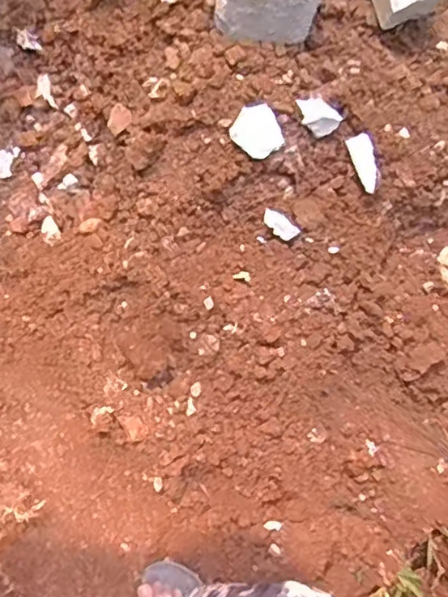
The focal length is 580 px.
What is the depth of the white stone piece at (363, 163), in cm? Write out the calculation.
Opposite edges: (354, 136), (374, 192)
Physical span ~ 11.3 cm
Span in pixels = sqrt((374 - 354)**2 + (192 - 136)**2) = 59 px
Distance = focal length * physical span / span in pixels = 580 * 11.3 / 59 = 111.1 cm
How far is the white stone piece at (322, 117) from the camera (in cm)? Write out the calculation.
Opposite edges: (297, 99), (331, 133)
Physical span ~ 8.9 cm
Span in pixels = sqrt((331 - 297)**2 + (133 - 99)**2) = 48 px
Distance = focal length * physical span / span in pixels = 580 * 8.9 / 48 = 107.5 cm
